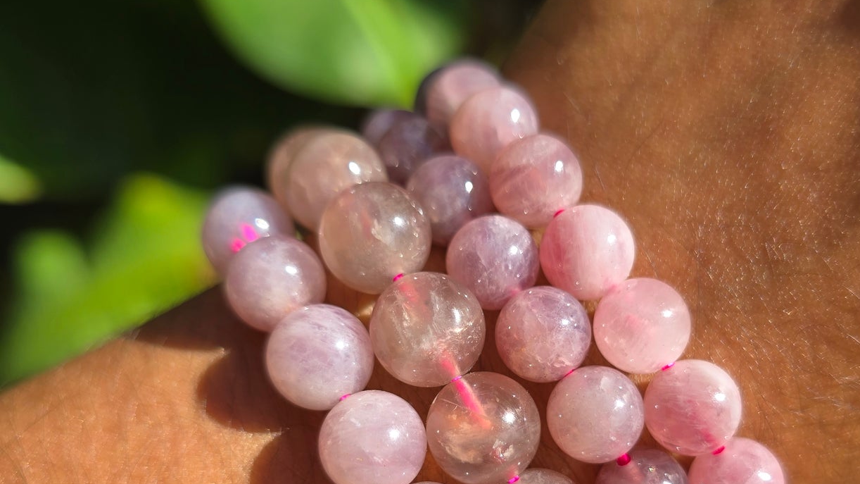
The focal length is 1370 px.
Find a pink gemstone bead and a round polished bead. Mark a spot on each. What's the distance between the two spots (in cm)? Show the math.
Pink gemstone bead: at (483, 429), depth: about 11.9 cm
Round polished bead: at (427, 329), depth: about 11.9 cm
Gap across the image: about 1.0 cm
Depth gap = 11.9 - 11.9 = 0.0 cm
Total distance = sqrt(gap across the image^2 + depth gap^2) = sqrt(1.0^2 + 0.0^2) = 1.0 cm
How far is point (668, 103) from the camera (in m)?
0.134
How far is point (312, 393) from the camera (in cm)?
12.0
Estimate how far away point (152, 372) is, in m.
0.129
